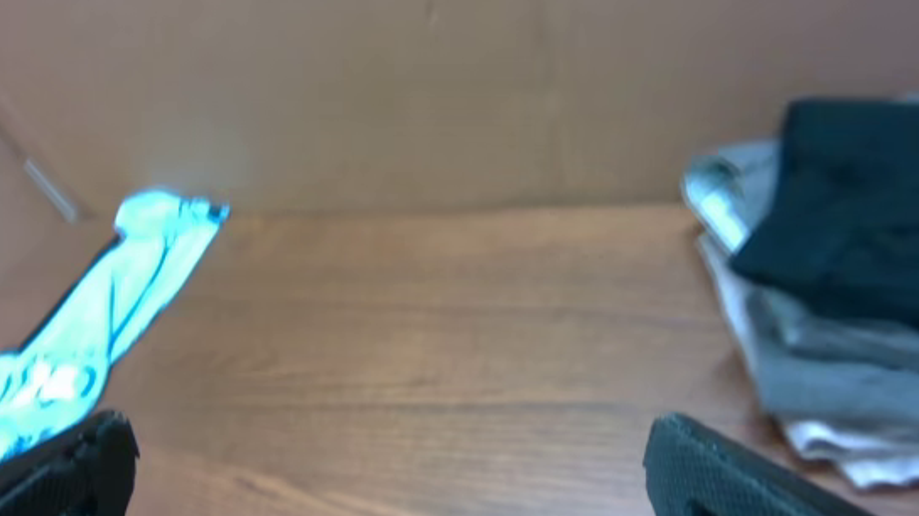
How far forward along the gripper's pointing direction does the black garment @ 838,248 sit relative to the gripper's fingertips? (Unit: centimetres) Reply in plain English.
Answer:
Close to 23.9 centimeters.
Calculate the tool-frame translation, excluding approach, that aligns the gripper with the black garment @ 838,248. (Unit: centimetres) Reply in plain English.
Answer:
It's 28.1 centimeters right and 7.5 centimeters down in the gripper's frame.
